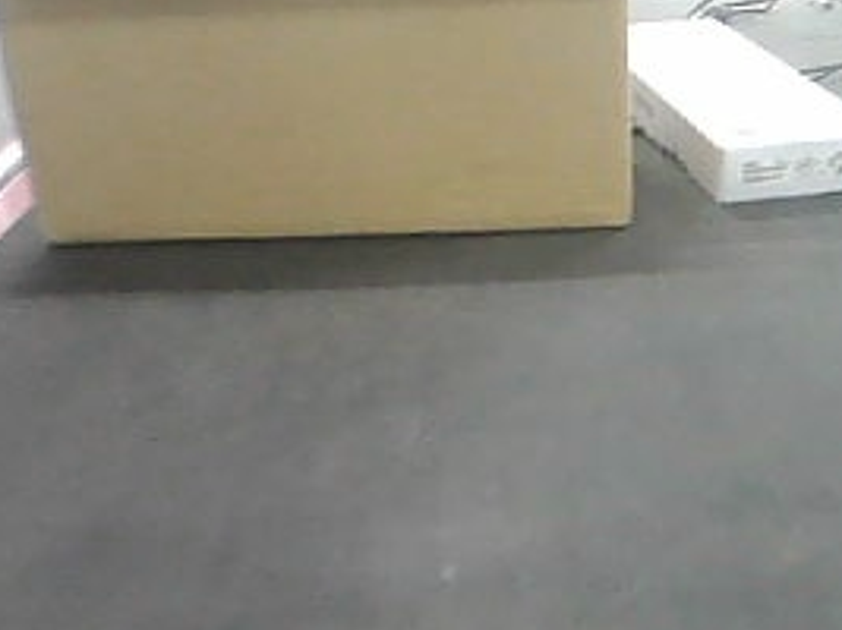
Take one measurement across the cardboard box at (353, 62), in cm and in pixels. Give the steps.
True span ~ 44.5 cm
Edge pixels: (9, 74), (624, 53)
Span in pixels = sqrt((624 - 9)**2 + (74 - 53)**2) = 615 px
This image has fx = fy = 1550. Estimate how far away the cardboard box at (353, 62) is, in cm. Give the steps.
Distance = focal length * true span / span in pixels = 1550 * 44.5 / 615 = 112.2 cm
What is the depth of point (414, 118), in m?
1.151
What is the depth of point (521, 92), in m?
1.144
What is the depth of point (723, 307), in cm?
102.4
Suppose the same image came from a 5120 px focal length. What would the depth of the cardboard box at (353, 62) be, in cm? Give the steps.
Distance = focal length * true span / span in pixels = 5120 * 44.5 / 615 = 370.5 cm
